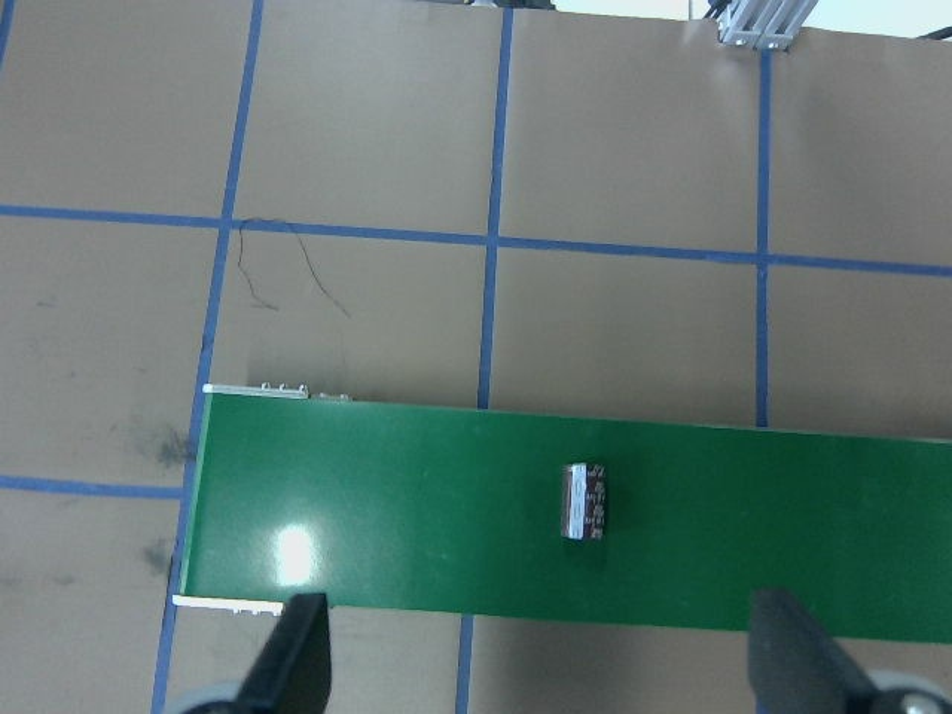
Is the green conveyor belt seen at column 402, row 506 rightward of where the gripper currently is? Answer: No.
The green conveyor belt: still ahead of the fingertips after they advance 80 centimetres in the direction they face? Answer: No.
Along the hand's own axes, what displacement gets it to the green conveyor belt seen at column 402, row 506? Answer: Left 7.0 centimetres, down 8.8 centimetres, forward 34.1 centimetres.
